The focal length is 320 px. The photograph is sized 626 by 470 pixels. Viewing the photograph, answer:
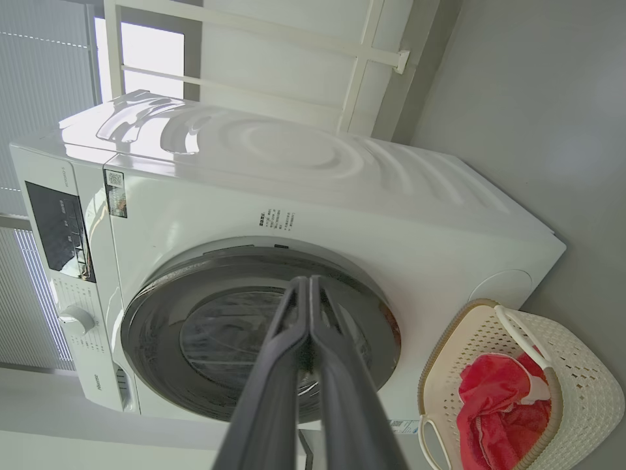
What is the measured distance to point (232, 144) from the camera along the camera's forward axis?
495 mm

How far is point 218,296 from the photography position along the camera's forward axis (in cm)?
44.3

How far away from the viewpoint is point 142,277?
1.407ft

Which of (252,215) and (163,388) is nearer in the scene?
(252,215)

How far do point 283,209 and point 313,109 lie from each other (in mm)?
821

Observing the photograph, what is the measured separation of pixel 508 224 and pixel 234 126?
1.540 feet

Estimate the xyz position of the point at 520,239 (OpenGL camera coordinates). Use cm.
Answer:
(27.5, -0.5, -43.4)

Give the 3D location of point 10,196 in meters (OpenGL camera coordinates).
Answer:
(-1.386, 0.175, -1.351)

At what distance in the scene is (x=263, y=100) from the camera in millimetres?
1086

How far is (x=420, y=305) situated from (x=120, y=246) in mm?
428

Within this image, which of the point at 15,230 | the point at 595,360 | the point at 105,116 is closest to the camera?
the point at 595,360

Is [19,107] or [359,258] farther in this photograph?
[19,107]

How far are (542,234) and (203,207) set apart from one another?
1.509 feet

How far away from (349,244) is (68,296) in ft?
1.358

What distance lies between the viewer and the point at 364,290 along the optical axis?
1.412ft

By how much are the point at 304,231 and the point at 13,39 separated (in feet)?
4.849

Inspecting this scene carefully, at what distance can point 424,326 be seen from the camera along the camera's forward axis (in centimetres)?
50.4

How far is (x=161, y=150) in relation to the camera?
42.2cm

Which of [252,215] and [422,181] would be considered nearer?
[252,215]

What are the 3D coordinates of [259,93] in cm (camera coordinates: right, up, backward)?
(-18.5, 48.3, -107.4)

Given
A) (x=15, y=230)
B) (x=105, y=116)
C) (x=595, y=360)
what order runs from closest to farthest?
(x=595, y=360) → (x=105, y=116) → (x=15, y=230)

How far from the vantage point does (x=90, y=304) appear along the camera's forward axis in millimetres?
448

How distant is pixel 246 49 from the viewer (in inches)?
40.02
